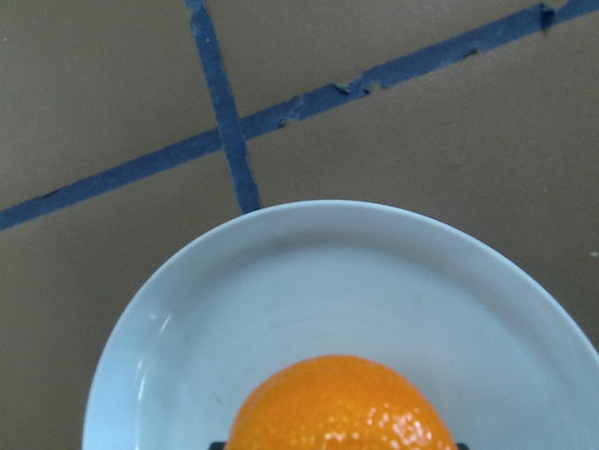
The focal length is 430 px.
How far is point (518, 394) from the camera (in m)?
0.145
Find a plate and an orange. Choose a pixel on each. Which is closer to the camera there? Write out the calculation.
Plate: at (309, 272), depth ≈ 16.5 cm
Orange: at (343, 407), depth ≈ 12.3 cm
Comparison: 12.3 < 16.5
Closer: orange
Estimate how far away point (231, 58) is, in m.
0.186
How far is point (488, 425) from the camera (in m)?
0.147
